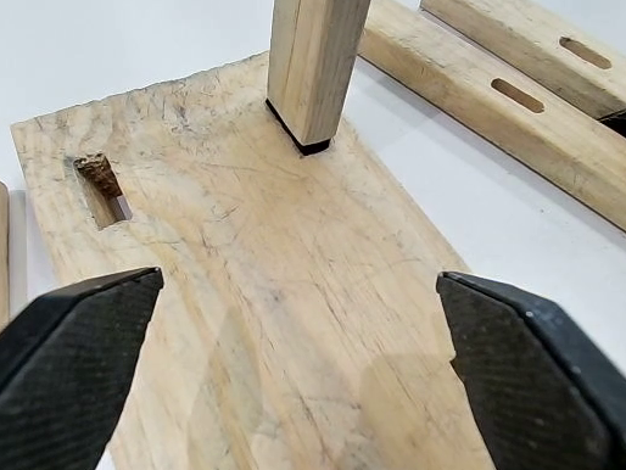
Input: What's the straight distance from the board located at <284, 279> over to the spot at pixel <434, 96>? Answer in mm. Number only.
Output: 162
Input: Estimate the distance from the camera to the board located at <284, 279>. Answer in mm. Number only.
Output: 137
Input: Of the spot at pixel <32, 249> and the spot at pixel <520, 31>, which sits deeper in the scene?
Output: spot at pixel <520, 31>
